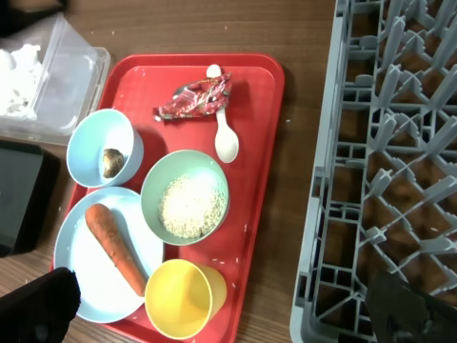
(1) How far must you still advance to be level with the carrot seen at 100,215?
Solution: 0.290 metres
(2) Tell me how far into the scene the pale blue bowl seen at 104,131 sits, measured from the camera.
Solution: 0.469 metres
(3) Sighting down the gripper, is the red wrapper seen at 201,96 within 0.05 metres of that line?
Solution: Yes
(4) Looking down from my wrist, is the pale blue bowl seen at 104,131 off to my left?
Solution: Yes
(5) what's the forward distance to the red wrapper seen at 201,96 from the fingertips along the approach axis
Solution: 0.369 metres
(6) From the wrist camera, does the carrot seen at 100,215 show up left or right of the gripper?
Solution: Left
